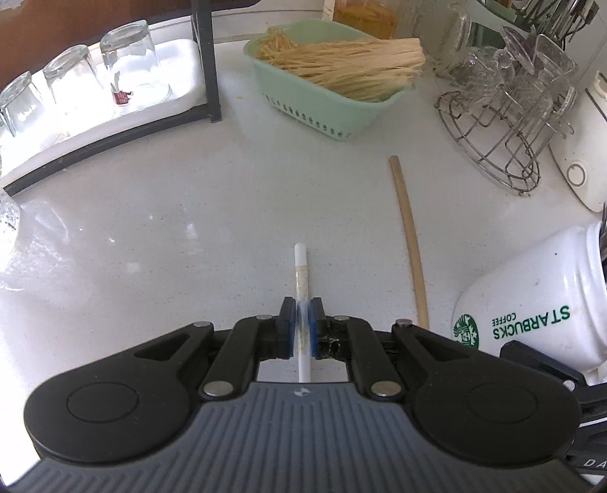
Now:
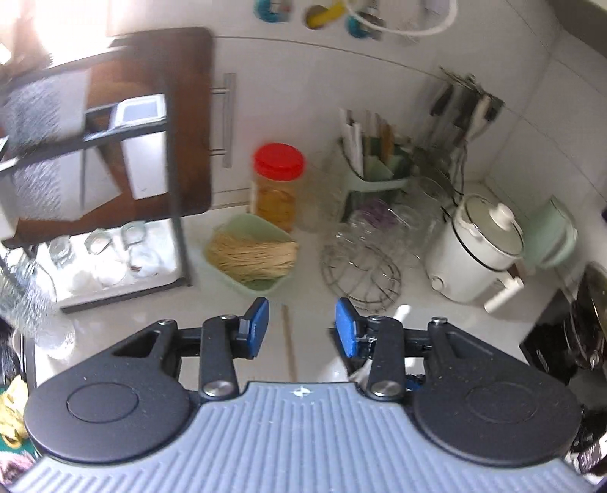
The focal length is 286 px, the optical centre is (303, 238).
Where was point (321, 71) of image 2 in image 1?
out of view
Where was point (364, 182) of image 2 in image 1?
[488, 12]
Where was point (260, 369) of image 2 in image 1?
[355, 276]
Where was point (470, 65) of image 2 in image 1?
out of view
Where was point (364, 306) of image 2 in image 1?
[507, 178]
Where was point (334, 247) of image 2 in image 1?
[449, 95]
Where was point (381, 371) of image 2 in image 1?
on the gripper
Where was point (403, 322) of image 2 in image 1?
[549, 218]
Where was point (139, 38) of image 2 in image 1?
out of view
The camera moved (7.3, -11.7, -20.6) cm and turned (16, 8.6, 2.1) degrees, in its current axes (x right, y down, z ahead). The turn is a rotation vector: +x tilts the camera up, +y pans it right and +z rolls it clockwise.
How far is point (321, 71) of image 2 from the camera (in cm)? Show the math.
Same point in image 1: out of view, so can't triangulate
Depth: about 42.7 cm
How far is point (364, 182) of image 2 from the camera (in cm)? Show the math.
Same point in image 1: (488, 12)
Lens distortion: too large to triangulate
Depth: about 52.4 cm
